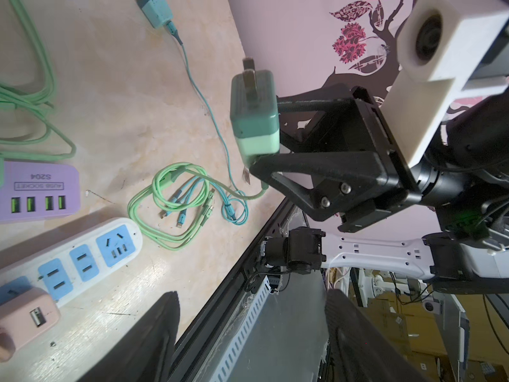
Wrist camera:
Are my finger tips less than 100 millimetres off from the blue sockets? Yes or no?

no

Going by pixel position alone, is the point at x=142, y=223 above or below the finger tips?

above

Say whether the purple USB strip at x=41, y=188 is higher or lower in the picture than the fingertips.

higher

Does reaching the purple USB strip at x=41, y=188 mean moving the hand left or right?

left

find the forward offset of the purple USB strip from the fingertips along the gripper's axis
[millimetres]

118 millimetres

